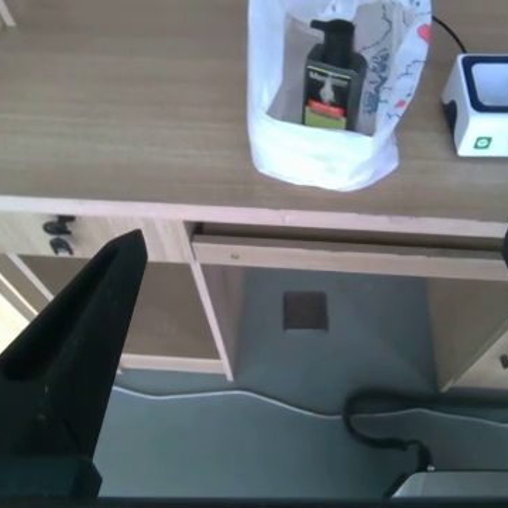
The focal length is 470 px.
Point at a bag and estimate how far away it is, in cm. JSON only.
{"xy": [329, 134], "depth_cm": 45.0}
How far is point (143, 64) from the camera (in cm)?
65.9
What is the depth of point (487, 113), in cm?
52.2
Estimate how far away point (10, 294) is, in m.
0.78
